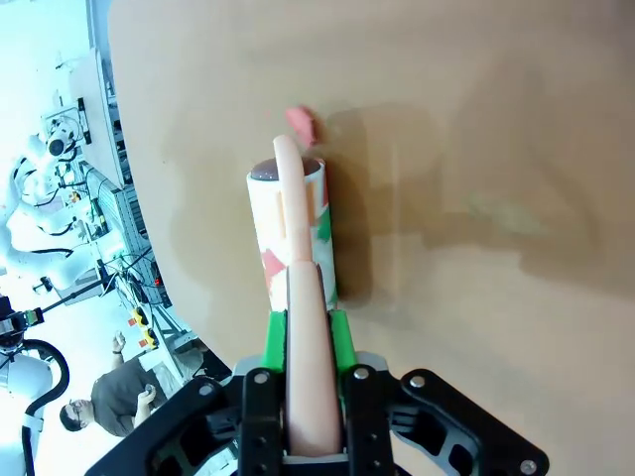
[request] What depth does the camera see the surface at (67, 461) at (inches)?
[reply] about 87 in
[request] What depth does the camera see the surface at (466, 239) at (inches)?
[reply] about 6 in
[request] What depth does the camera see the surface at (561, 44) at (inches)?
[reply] about 4 in
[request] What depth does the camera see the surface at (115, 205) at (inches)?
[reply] about 53 in
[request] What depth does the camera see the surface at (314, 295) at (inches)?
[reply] about 6 in
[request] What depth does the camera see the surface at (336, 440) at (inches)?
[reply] about 4 in
